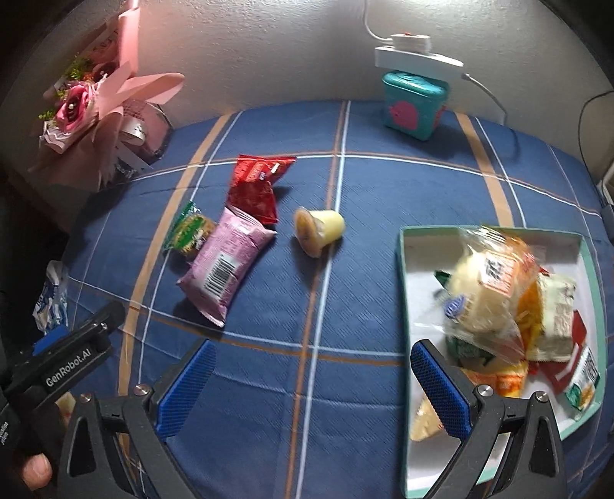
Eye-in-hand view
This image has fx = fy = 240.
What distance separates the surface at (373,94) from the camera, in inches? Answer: 12.2 inches
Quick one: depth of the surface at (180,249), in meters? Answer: 0.235 meters
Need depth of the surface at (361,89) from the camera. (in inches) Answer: 12.0 inches
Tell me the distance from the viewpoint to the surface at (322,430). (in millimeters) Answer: 166 millimeters
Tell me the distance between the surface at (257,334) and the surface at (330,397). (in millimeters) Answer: 86 millimeters
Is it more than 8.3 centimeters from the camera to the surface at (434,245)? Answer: yes
